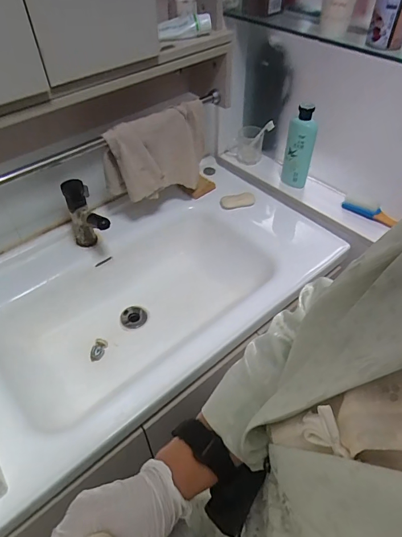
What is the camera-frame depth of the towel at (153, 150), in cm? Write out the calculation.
Edge pixels: (104, 153), (204, 153)
True span parallel to the image plane: about 22.2 cm
Span in the image = 204 - 104 = 100 px
Focal length: about 370 px
Distance from the camera = focal length * true span / span in the image = 370 * 22.2 / 100 = 82.1 cm
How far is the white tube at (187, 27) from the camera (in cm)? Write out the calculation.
Edge pixels: (157, 31), (211, 23)
True span parallel to the image plane: about 10.0 cm
Span in the image = sqrt((211 - 157)^2 + (31 - 23)^2) = 55 px
Distance from the camera = focal length * true span / span in the image = 370 * 10.0 / 55 = 67.3 cm
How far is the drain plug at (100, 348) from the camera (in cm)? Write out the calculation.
Edge pixels: (102, 339), (92, 362)
True span parallel to the image plane: about 5.6 cm
Span in the image = sqrt((102 - 92)^2 + (362 - 339)^2) = 25 px
Distance from the camera = focal length * true span / span in the image = 370 * 5.6 / 25 = 82.9 cm
